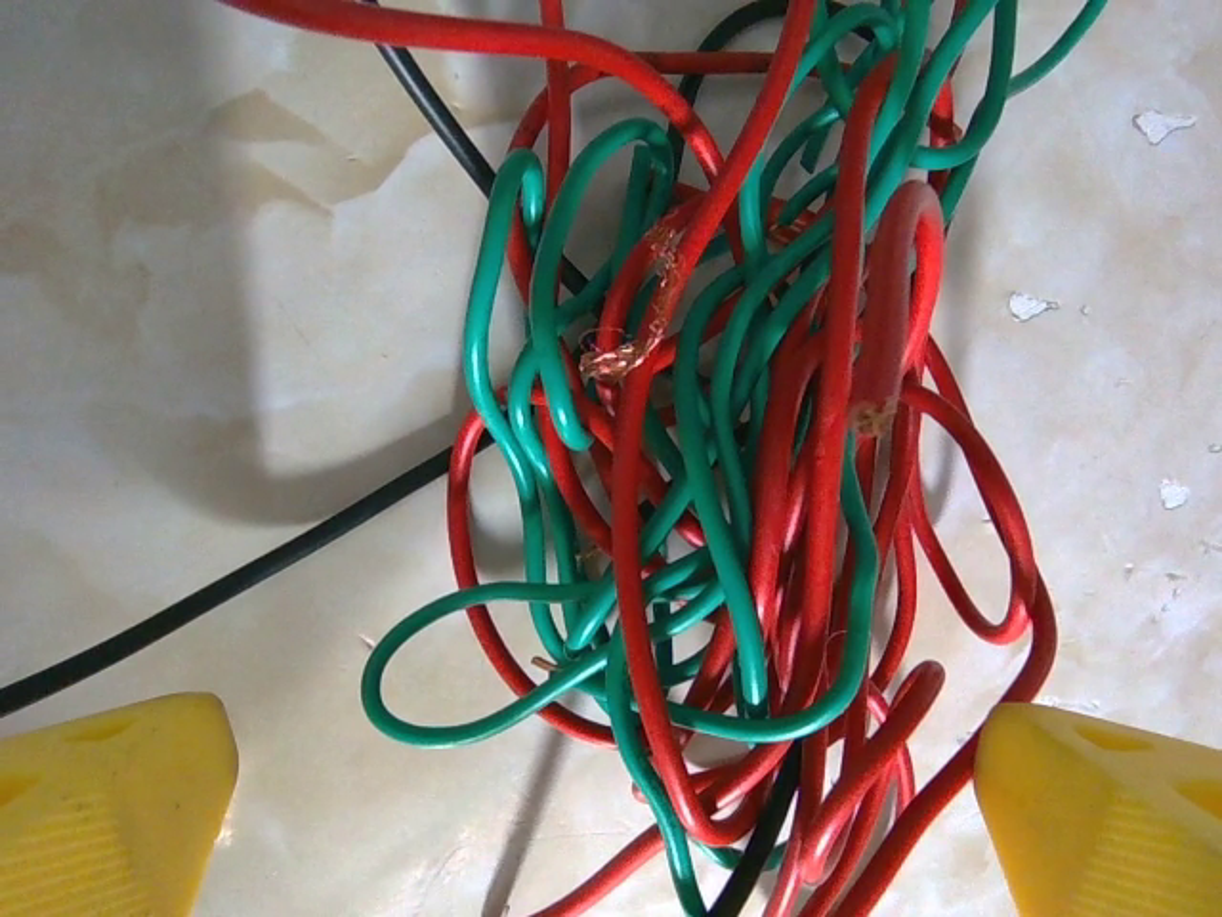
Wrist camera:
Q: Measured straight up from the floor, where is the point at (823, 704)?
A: 4.3 cm.
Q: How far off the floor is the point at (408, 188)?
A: 0.0 cm.
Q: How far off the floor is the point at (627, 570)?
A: 3.3 cm.
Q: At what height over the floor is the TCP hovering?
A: 3.1 cm.
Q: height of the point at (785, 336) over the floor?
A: 3.3 cm.
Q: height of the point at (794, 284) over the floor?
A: 3.1 cm.
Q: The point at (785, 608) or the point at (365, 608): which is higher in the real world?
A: The point at (785, 608).
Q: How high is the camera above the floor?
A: 12.0 cm.
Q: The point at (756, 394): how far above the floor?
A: 3.1 cm.
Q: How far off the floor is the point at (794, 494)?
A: 3.8 cm.
